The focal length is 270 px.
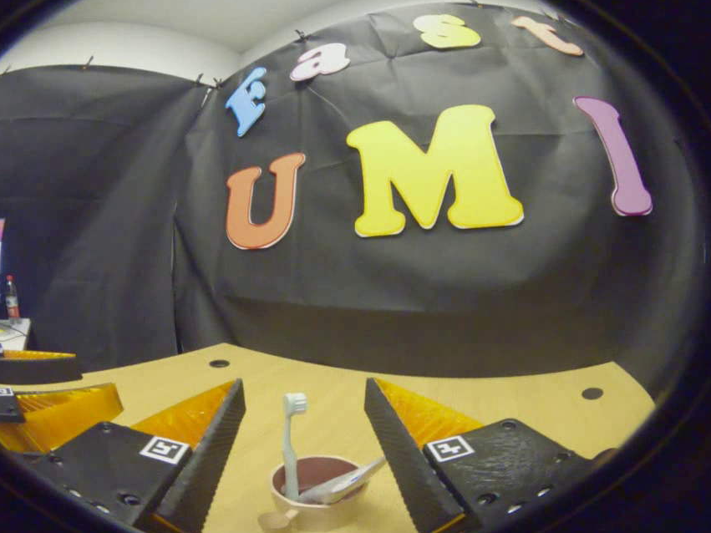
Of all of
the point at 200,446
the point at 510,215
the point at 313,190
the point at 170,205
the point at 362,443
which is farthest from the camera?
the point at 170,205

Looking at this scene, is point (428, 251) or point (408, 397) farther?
point (428, 251)

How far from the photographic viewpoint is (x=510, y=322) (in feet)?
1.450

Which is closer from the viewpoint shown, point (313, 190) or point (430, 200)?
point (430, 200)

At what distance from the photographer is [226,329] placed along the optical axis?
2.561 ft

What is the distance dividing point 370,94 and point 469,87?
0.277 meters

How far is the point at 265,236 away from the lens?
2.400 feet

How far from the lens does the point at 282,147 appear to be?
748 mm

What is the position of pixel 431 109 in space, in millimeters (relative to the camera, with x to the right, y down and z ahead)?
(201, -416, 517)

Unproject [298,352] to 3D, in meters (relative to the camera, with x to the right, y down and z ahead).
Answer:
(-0.140, 0.255, 0.650)

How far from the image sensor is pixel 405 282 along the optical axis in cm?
53.3

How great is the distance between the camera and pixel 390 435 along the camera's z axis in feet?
0.319

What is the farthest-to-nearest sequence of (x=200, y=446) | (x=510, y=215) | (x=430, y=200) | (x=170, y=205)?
1. (x=170, y=205)
2. (x=430, y=200)
3. (x=510, y=215)
4. (x=200, y=446)

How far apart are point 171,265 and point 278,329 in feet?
2.156

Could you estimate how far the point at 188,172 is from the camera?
0.990 meters

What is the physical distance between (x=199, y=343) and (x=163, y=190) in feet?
2.554

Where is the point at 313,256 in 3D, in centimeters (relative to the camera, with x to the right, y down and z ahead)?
(-10.1, -2.9, 64.3)

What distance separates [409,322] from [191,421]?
1.592ft

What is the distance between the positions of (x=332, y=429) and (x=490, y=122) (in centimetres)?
73.0

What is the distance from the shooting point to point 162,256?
2.961 feet

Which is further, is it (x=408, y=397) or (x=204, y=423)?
(x=408, y=397)

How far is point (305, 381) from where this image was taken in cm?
53.6

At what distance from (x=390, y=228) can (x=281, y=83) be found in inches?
31.86
